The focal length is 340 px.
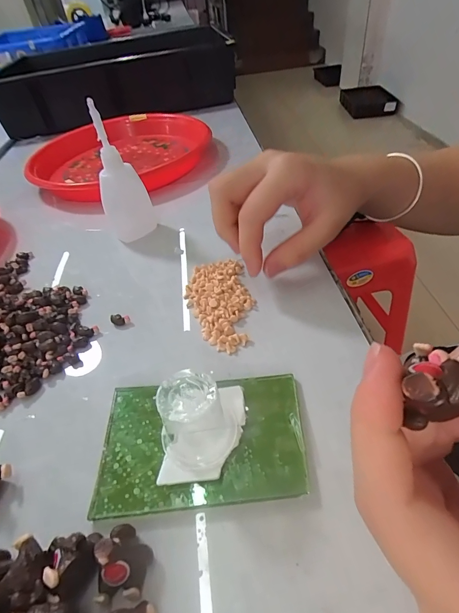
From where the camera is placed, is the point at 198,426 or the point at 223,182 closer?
the point at 198,426

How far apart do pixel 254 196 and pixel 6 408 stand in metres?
0.20

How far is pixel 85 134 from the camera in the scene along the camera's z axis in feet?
1.69

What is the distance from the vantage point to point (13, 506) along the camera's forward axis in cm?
16.7

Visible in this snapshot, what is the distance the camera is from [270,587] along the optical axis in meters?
0.14

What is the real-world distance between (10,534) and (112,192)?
25.2cm

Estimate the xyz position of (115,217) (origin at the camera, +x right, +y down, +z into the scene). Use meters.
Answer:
(-0.104, -0.082, 0.313)

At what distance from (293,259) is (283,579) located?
0.17 m

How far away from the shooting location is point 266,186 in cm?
22.1

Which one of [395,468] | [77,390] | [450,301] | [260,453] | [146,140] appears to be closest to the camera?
[395,468]

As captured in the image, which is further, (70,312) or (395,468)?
(70,312)

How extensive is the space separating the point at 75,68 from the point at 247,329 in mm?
556

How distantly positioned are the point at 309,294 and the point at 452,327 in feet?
4.46

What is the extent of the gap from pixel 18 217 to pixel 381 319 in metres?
0.73

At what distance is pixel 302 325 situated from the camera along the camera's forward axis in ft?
0.76

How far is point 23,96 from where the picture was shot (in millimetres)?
558

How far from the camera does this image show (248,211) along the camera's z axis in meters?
0.22

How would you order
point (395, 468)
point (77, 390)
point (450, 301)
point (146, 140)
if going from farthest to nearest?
point (450, 301), point (146, 140), point (77, 390), point (395, 468)

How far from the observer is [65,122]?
0.64m

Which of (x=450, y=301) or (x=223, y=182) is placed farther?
(x=450, y=301)

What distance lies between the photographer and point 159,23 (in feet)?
5.88

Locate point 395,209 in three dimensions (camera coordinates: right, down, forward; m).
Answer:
(0.144, -0.084, 0.297)

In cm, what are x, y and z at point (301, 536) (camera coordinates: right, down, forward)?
(3.1, 9.8, 14.7)
